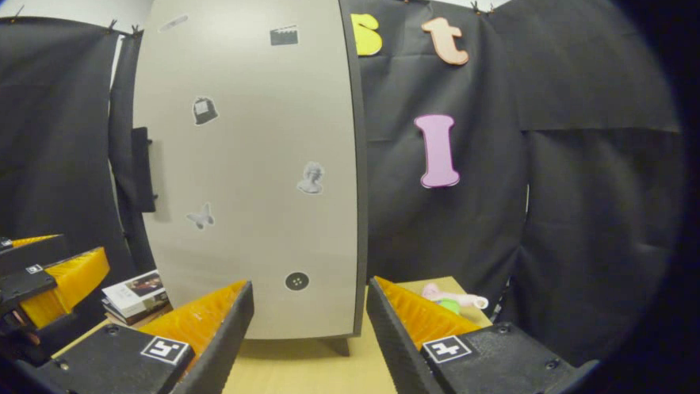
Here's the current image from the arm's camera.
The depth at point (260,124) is 11.6 in.
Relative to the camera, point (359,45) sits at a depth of 31.0 in.
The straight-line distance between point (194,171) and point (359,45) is 32.3 in.
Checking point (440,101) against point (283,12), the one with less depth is point (283,12).
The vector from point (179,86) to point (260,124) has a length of 5.5 in.
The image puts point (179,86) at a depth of 10.1 in.
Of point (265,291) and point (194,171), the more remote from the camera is point (265,291).
